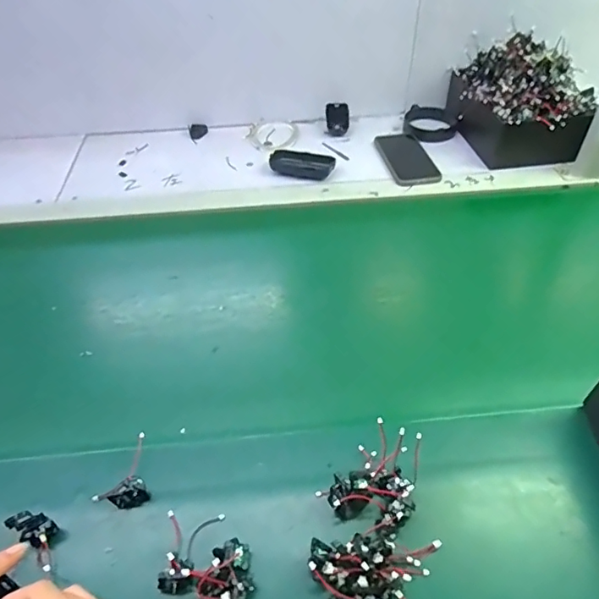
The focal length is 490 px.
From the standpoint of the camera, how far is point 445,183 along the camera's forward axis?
81.6 centimetres

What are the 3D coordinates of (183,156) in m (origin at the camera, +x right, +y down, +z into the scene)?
(-0.214, -0.264, 0.910)

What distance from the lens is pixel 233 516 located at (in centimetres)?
45.1

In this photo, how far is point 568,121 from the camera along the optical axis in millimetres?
791

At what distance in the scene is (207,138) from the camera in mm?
950

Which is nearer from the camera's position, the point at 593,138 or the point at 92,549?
the point at 92,549

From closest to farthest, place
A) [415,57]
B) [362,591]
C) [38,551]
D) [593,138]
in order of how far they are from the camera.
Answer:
[362,591] < [38,551] < [593,138] < [415,57]

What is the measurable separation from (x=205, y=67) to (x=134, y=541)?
4.233ft

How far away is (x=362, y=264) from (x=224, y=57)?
81.5cm

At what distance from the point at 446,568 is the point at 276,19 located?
1166 mm

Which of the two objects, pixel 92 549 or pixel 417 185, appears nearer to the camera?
pixel 92 549

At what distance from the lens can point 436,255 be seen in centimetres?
76.6

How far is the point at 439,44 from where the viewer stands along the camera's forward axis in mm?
928

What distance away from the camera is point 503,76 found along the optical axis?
0.84 metres

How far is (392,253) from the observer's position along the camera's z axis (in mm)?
756

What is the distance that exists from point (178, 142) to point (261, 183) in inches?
9.00

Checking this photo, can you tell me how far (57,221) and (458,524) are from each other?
71.1 centimetres

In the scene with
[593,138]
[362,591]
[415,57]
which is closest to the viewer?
[362,591]

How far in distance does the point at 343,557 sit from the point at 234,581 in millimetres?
90

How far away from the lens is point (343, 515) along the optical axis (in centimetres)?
45.0

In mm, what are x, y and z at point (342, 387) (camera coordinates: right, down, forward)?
(65, 134, 751)

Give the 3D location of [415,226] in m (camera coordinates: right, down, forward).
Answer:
(0.181, -0.114, 0.768)

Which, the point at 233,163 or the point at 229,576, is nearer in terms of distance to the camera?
the point at 229,576
